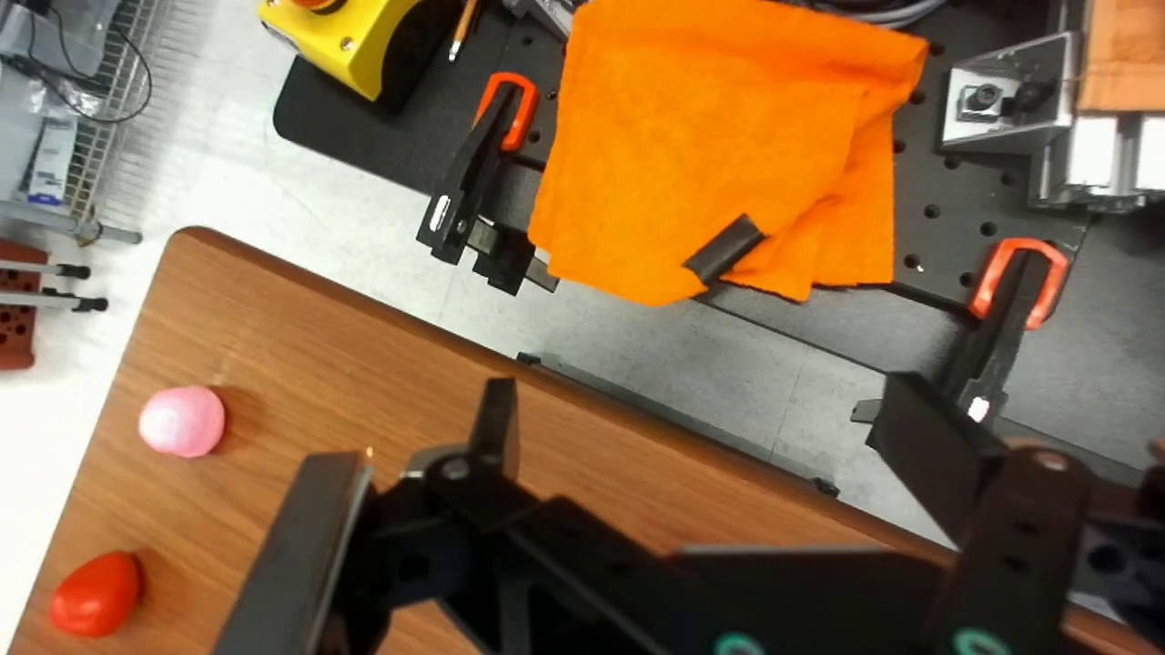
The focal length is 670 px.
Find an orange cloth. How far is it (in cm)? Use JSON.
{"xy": [718, 136], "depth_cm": 31.7}
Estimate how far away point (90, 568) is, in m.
0.397
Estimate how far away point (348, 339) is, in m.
0.395
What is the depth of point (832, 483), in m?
1.066
